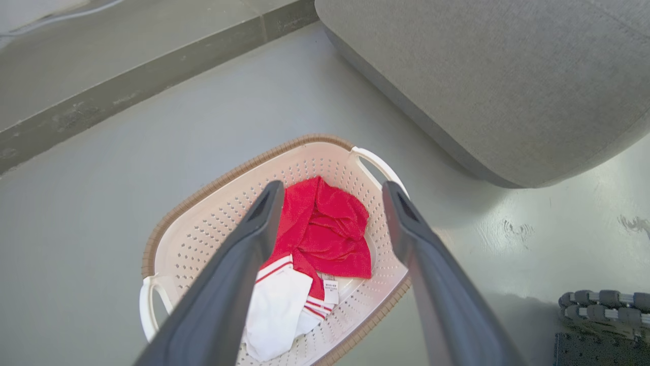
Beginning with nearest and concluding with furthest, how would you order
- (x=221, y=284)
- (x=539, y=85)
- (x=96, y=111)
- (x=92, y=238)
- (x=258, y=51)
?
(x=221, y=284), (x=539, y=85), (x=92, y=238), (x=96, y=111), (x=258, y=51)

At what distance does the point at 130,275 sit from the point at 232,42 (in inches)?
19.62

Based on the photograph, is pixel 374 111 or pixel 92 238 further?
pixel 374 111

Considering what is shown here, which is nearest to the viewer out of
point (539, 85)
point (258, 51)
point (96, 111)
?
point (539, 85)

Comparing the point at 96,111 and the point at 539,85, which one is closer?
the point at 539,85

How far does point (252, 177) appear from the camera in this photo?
32.3 cm

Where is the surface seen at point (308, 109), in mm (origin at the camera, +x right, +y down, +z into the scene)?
(-35, -139, 530)

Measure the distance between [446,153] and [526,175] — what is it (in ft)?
0.574

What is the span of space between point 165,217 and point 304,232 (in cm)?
18.8

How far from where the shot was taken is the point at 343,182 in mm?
381

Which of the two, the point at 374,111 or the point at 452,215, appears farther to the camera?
the point at 374,111

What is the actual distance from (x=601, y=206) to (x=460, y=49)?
1.634ft

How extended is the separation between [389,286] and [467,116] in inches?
9.85

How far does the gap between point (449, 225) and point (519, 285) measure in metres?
0.148

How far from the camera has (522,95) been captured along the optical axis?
0.902 feet

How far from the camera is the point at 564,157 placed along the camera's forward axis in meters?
0.288

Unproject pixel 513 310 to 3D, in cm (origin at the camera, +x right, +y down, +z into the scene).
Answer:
(30.6, 22.2, 38.8)

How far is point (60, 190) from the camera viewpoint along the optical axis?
0.413 m

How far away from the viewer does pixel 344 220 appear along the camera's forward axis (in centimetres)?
38.0

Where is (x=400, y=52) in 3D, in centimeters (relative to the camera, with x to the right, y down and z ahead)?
(11.4, -18.2, 36.7)

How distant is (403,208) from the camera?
0.091 meters

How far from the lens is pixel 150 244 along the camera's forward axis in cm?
25.8

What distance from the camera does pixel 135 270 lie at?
0.373 meters
